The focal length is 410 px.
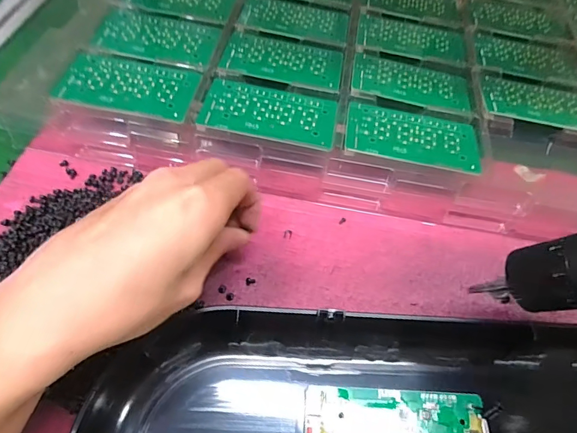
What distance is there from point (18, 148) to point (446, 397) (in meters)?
0.373

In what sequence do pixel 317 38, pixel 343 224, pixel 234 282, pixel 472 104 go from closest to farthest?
pixel 234 282, pixel 343 224, pixel 472 104, pixel 317 38

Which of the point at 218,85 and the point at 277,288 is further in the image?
the point at 218,85

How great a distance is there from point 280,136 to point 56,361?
216 mm

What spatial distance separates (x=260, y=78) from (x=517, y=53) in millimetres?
264

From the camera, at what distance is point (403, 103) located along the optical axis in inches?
13.87

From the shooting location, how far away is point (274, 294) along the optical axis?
284 millimetres

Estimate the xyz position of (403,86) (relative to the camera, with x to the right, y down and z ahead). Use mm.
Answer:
(102, -116, 363)

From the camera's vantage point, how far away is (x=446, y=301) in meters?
0.290

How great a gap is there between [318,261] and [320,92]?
0.149m

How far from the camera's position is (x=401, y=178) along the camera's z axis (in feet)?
1.046

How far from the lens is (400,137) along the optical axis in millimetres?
327

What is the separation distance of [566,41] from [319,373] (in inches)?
16.86

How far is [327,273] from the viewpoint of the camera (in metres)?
0.296

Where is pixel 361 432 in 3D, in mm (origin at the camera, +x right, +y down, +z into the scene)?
(42, 124, 235)

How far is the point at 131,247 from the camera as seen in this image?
0.174 m

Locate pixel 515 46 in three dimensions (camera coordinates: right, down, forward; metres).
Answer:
(0.231, -0.173, 0.415)

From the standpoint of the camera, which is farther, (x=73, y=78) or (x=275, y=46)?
(x=275, y=46)

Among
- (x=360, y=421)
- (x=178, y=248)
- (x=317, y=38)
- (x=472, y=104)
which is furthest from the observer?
(x=317, y=38)

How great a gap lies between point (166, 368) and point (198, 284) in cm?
6.8

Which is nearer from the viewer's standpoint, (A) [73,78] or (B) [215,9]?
(A) [73,78]

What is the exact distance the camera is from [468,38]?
16.29 inches

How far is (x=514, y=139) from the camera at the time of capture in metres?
0.352
